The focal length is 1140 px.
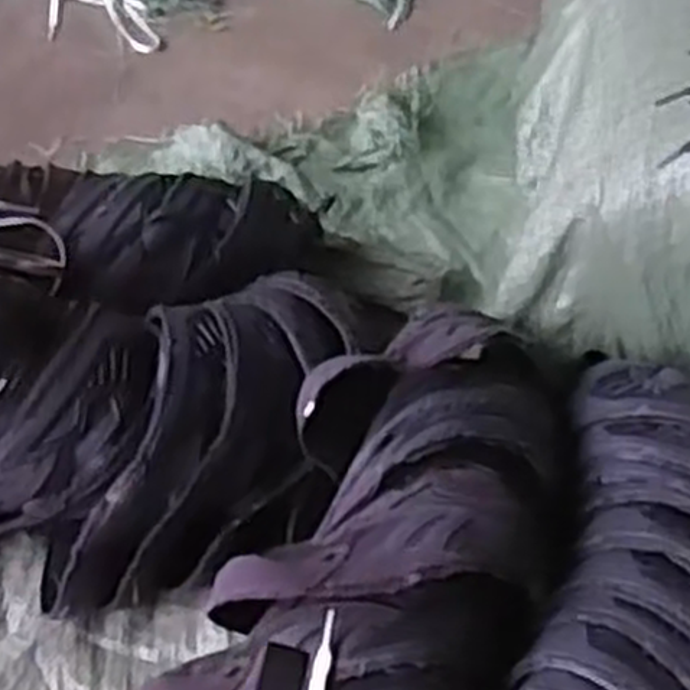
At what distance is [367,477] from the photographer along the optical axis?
0.762 m

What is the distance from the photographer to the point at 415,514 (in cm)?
72.5

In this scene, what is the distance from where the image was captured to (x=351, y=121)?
3.821 feet

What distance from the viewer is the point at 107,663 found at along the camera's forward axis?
2.705ft

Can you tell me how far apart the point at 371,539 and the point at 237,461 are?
0.129 metres

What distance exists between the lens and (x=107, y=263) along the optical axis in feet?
2.838

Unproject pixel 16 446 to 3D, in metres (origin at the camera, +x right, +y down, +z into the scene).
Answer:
(-0.214, 0.066, 0.746)

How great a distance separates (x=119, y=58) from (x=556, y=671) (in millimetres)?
824

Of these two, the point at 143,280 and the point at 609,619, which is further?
the point at 143,280

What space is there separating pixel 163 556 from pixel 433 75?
0.656m

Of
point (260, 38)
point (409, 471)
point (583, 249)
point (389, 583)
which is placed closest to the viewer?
point (389, 583)

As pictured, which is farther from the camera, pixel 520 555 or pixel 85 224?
pixel 85 224

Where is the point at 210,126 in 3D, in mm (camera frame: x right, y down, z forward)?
(-133, -215, 1114)

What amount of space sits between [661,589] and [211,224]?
16.54 inches

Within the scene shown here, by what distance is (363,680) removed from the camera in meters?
0.670

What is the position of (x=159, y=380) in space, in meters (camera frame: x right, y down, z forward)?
(-0.126, 0.024, 0.777)

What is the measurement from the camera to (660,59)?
0.838 metres

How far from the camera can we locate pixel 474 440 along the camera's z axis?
76.6cm

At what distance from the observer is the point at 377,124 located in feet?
3.756

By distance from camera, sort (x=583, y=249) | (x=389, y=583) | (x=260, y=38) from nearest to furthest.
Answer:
(x=389, y=583) → (x=583, y=249) → (x=260, y=38)

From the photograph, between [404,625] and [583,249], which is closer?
[404,625]

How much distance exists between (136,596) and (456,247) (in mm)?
459
